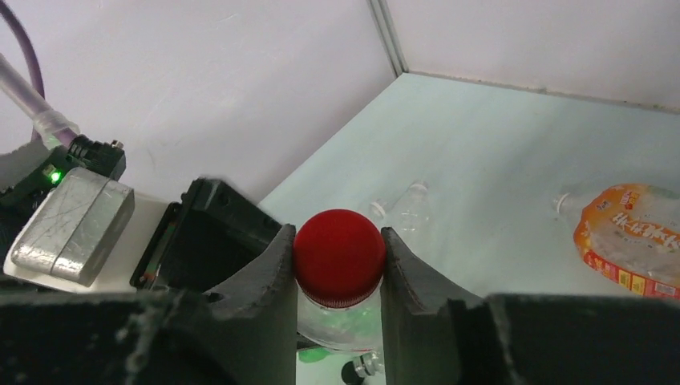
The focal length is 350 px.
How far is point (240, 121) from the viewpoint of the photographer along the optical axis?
2.438ft

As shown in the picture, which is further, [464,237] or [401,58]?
[401,58]

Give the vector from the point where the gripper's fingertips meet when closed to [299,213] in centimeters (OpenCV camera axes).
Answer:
(-8.8, 2.5, 56.0)

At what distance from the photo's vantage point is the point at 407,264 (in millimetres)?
100

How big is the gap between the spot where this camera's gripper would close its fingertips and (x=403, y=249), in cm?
4.1

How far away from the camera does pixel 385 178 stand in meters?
0.672

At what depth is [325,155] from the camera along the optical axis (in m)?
0.809

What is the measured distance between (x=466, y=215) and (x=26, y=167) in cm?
51.3

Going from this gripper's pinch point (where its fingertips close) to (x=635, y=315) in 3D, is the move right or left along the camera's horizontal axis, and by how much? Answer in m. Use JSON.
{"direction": "right", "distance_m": 0.029}

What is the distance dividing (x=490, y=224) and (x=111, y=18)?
0.682 metres

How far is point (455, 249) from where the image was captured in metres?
0.511

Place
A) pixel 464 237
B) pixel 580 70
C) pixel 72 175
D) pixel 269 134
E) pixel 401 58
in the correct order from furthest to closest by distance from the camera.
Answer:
pixel 401 58
pixel 269 134
pixel 580 70
pixel 464 237
pixel 72 175

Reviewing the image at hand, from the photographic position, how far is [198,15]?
0.625 meters

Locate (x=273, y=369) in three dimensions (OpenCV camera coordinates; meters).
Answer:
(-0.017, 0.043, 0.084)

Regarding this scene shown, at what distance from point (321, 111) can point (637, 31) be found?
0.602 meters

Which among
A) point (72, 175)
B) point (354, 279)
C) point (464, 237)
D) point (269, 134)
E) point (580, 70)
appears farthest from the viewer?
point (269, 134)

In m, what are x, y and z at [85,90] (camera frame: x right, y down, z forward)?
(-0.429, -0.171, 0.568)

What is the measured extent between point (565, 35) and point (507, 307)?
698 millimetres

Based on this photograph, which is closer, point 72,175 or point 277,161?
point 72,175

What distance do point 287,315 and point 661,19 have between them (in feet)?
2.096

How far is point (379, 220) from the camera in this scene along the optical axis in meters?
0.578

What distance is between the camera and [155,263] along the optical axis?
0.180 m

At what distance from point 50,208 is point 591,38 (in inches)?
27.65

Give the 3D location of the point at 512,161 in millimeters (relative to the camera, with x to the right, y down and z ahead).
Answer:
(284, -52, 575)

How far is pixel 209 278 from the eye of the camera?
0.197 m

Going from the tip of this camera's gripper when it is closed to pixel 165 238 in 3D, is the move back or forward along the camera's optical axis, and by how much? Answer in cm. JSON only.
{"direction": "forward", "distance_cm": 3.5}

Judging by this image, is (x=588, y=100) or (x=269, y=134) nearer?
(x=588, y=100)
